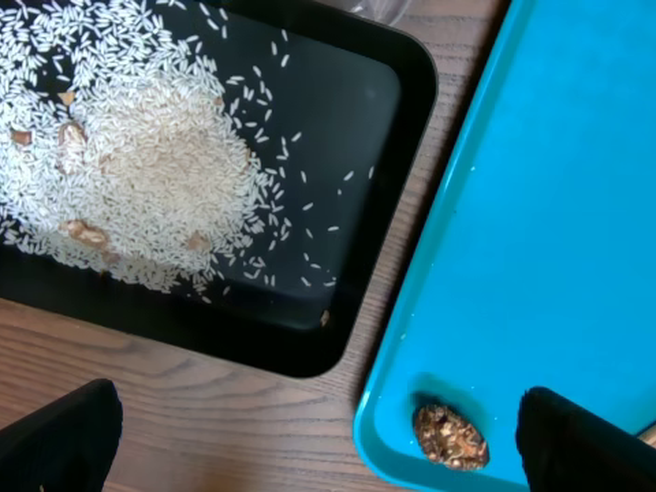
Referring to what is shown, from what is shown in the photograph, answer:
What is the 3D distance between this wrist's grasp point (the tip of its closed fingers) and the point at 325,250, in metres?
0.174

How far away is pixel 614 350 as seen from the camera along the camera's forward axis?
28.9 centimetres

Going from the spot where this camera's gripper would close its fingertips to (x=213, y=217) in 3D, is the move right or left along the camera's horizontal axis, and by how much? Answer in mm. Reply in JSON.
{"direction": "left", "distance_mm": 64}

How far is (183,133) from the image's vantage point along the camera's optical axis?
244 millimetres

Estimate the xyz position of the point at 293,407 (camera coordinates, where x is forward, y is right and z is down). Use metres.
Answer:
(0.304, -0.024, 0.111)

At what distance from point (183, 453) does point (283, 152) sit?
226mm

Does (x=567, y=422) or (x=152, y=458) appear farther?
(x=152, y=458)

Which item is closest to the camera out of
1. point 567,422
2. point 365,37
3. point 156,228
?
point 567,422

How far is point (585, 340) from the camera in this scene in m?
0.287

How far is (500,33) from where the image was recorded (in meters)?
0.224

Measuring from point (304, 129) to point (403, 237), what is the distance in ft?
0.283

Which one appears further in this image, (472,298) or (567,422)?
(472,298)

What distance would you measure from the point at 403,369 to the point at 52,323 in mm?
231

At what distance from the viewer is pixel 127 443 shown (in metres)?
0.313

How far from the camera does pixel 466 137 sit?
24.0 centimetres

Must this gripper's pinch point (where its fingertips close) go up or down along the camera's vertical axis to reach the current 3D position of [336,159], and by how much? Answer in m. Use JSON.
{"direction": "up", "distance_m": 0.083}

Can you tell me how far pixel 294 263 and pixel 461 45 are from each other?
5.97 inches

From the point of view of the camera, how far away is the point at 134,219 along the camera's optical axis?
25.8 cm

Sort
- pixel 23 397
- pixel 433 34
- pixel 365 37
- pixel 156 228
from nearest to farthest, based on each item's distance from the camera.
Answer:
pixel 365 37, pixel 433 34, pixel 156 228, pixel 23 397

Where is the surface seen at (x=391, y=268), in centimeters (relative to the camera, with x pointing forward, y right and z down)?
(27.4, 3.9, 1.4)

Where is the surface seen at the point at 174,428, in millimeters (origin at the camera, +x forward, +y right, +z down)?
(309, -108, 128)

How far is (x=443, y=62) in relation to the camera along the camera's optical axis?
23.8cm

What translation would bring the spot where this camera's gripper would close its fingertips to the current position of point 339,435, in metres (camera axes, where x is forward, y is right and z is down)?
(0.216, 0.011, 0.099)

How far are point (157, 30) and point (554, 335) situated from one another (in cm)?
29.5

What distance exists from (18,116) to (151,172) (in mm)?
78

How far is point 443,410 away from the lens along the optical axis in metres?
0.286
